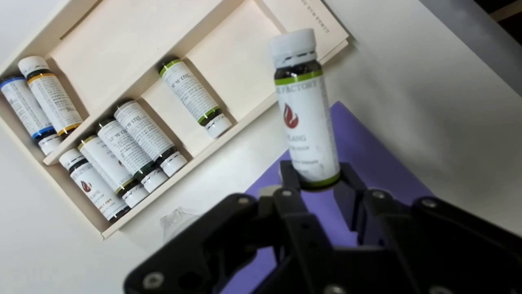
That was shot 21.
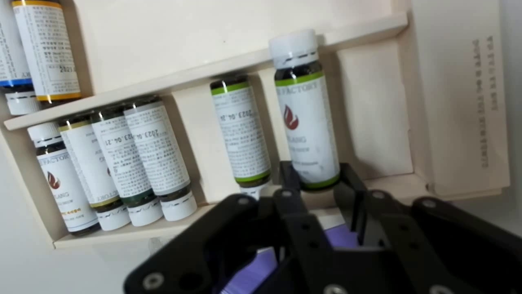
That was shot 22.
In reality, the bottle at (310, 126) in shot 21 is 2cm wide.
